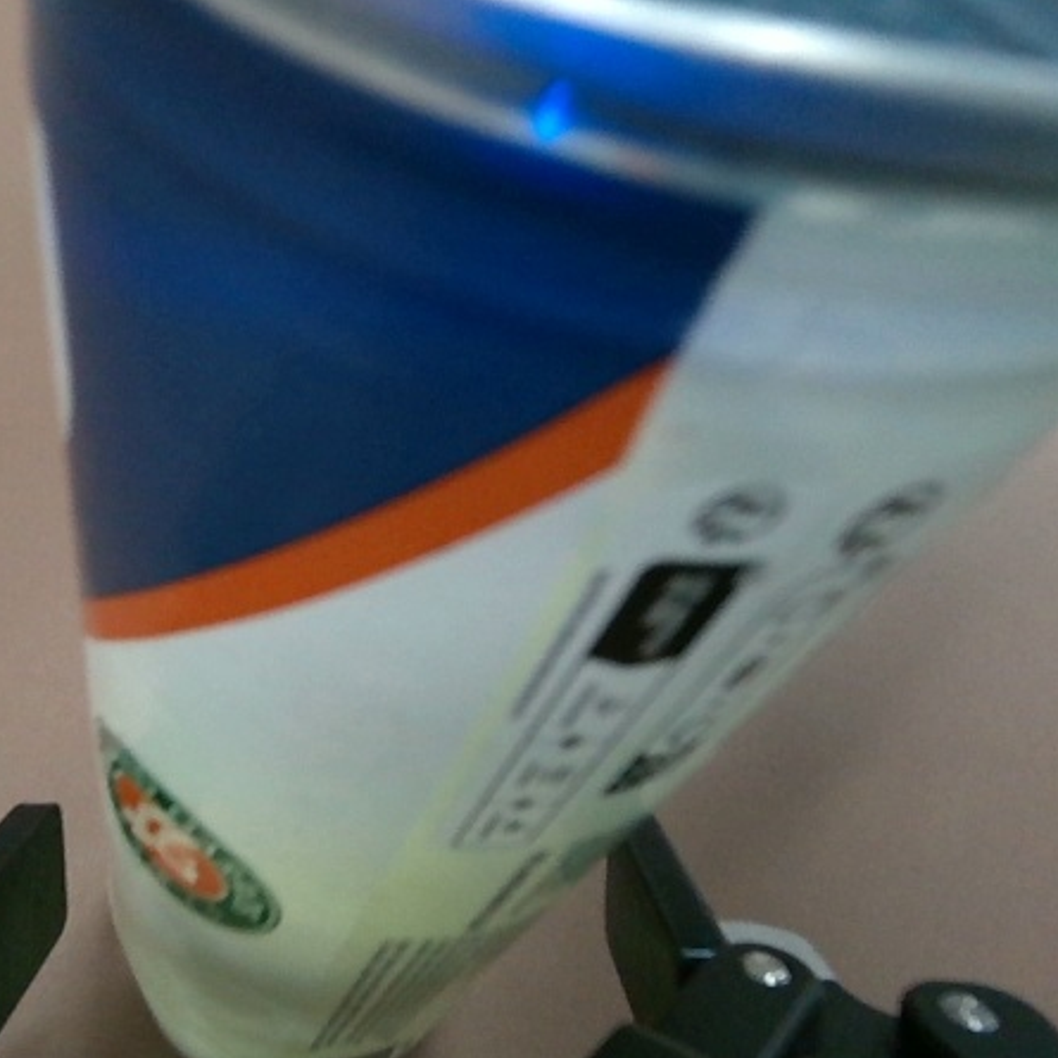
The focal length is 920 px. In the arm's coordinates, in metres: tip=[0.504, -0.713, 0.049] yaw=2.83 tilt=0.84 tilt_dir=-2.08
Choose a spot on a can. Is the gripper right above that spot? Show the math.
Can: at (388, 533)
Spot straight below the gripper: (337, 865)
Offset right in the picture ≈ -0.011 m (as if seen from straight overhead; perspective puts the point's pixel right of the landing spot)
Offset up in the picture ≈ -0.012 m (as if seen from straight overhead; perspective puts the point's pixel above the landing spot)
Picture right, in the arm's axes = (cos(yaw), sin(yaw)) = (cos(2.83), sin(2.83)) = (-0.952, 0.307)
Picture up, in the arm's axes = (-sin(yaw), cos(yaw)) = (-0.307, -0.952)
Move = offset right × picture right + offset up × picture up = -0.011 × (-0.952, 0.307) + (-0.012) × (-0.307, -0.952) = (0.014, 0.008) m
Target = tip + move = (0.504, -0.713) + (0.014, 0.008) = (0.518, -0.705) m
Length of the move = √(0.014² + 0.008²) = 0.016 m
Lined up (within 0.02 m)? 0.016 < 0.02, so yes
